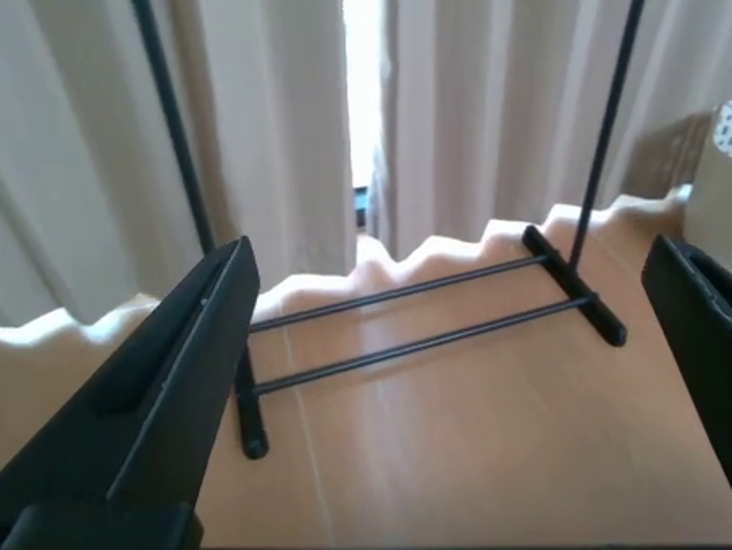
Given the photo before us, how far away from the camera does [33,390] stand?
109.5 centimetres

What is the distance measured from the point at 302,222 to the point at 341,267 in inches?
5.64

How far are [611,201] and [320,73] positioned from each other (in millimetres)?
879

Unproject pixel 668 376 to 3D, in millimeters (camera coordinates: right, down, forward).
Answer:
(598, 201, 996)

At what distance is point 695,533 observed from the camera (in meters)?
0.772

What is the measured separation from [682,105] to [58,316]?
5.102 feet

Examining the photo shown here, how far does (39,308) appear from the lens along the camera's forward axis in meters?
1.172

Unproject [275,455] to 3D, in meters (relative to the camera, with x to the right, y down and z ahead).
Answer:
(-0.155, 0.313, 0.935)

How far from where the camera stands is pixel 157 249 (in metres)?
1.135

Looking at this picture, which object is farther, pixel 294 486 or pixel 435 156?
pixel 435 156

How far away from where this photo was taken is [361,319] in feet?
3.862

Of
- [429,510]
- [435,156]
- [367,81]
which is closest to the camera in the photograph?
[429,510]

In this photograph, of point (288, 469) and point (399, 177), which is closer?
point (288, 469)

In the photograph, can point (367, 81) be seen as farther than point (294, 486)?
Yes

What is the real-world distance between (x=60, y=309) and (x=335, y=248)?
640mm

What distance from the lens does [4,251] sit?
3.498 feet

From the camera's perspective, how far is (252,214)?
3.571 feet

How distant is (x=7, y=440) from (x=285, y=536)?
1.840ft

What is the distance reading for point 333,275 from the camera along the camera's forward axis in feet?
4.101

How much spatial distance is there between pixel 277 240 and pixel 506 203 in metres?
0.592

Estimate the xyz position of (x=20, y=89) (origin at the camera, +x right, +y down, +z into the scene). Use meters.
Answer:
(-0.552, -0.297, 0.899)

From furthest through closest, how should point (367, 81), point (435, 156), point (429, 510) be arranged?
point (435, 156) → point (367, 81) → point (429, 510)

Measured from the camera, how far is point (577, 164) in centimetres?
133.4
